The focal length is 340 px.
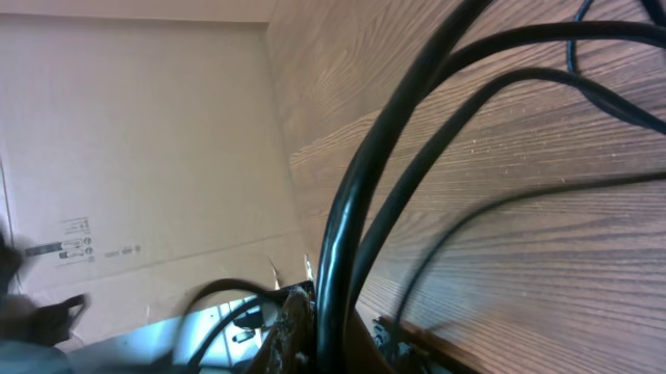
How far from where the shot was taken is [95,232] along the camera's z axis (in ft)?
2.631

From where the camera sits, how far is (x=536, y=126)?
295 millimetres

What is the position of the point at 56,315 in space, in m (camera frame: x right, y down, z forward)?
(-0.196, 0.093, 0.240)

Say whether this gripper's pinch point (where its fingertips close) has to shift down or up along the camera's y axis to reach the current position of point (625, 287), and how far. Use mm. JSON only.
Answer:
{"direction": "down", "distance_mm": 43}

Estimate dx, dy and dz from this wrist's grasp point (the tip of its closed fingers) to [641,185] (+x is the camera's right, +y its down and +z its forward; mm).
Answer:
(217, -35, 138)

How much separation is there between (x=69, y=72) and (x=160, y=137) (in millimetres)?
245

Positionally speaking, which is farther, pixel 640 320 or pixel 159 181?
pixel 159 181

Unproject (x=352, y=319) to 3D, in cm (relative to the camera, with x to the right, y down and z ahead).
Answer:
(0.5, 3.0, 7.5)

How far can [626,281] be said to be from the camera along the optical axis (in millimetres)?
252

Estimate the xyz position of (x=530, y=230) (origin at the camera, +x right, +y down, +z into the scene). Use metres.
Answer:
(0.190, 0.043, 0.318)

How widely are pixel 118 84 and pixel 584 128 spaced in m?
0.953

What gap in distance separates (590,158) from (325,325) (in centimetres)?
28.4

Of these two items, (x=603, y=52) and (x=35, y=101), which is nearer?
(x=603, y=52)

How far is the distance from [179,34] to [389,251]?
801 mm

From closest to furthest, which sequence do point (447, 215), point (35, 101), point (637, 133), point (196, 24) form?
point (637, 133) < point (447, 215) < point (35, 101) < point (196, 24)

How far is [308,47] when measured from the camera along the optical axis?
28.27 inches

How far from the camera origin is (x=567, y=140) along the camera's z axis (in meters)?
0.272

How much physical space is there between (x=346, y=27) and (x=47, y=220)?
2.570 feet

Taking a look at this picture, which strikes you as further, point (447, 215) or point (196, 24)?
point (196, 24)

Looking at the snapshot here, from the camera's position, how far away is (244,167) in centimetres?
96.2

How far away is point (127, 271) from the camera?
82.7cm

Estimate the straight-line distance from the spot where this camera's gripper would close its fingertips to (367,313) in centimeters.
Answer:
63.9

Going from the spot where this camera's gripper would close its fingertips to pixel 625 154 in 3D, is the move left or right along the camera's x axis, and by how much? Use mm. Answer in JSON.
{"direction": "right", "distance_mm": 211}

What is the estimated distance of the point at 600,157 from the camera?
25.3cm

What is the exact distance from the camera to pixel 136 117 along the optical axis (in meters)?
0.852

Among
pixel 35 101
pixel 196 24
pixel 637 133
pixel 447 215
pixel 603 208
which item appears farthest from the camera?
pixel 196 24

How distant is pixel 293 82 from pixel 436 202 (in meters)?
0.541
